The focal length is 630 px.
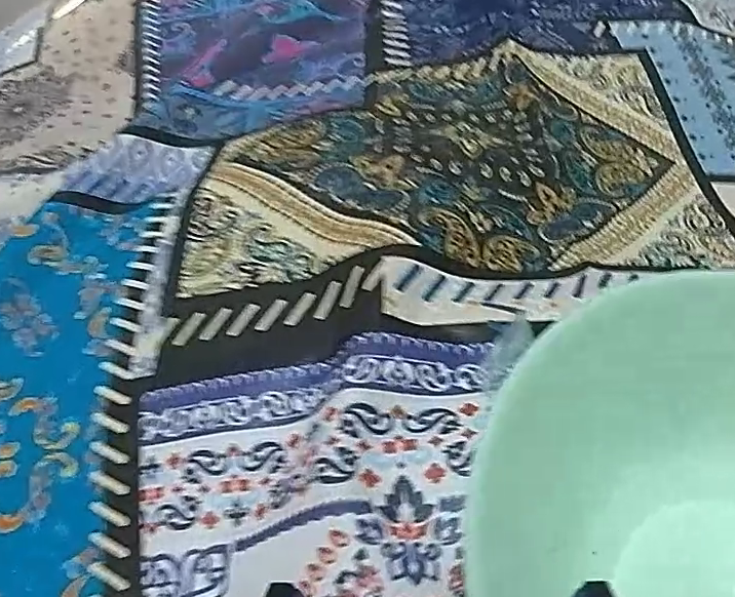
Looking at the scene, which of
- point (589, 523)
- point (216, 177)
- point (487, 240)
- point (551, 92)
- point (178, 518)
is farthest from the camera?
point (551, 92)

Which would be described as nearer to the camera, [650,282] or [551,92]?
[650,282]

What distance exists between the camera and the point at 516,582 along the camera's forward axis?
0.106 meters

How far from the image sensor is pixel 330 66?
0.356m

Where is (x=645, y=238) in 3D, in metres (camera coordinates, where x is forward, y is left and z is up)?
(0.243, -0.113, 0.029)

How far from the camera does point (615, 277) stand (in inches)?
8.41

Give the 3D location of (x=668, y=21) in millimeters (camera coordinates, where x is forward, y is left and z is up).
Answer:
(351, -185, 192)

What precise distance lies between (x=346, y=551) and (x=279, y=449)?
0.136 ft

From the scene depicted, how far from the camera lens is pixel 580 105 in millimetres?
310

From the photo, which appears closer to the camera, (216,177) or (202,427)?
(202,427)

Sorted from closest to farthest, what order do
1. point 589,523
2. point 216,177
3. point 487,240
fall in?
point 589,523, point 487,240, point 216,177

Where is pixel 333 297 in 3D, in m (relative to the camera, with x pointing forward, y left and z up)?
(0.210, 0.011, 0.000)

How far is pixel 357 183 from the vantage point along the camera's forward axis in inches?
9.91

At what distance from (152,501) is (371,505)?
73 mm

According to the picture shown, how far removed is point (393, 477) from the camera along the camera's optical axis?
0.519 feet

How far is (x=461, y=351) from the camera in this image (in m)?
0.186

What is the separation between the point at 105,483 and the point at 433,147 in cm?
18.8

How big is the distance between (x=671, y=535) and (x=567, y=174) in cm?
17.8

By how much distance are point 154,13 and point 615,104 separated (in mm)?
364

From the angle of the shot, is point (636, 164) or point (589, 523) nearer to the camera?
point (589, 523)

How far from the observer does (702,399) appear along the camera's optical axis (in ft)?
0.469

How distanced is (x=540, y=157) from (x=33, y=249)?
0.758 ft

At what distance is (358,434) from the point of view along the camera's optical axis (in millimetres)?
167
